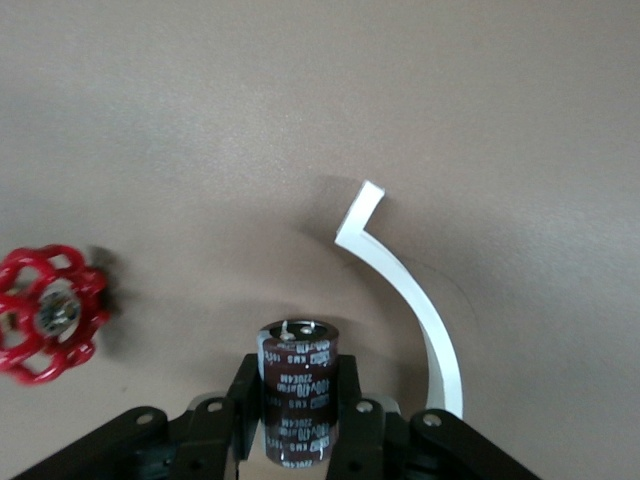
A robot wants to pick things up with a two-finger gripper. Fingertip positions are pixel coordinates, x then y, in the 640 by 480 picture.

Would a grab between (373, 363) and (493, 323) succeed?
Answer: Yes

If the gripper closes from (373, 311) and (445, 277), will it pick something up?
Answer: Yes

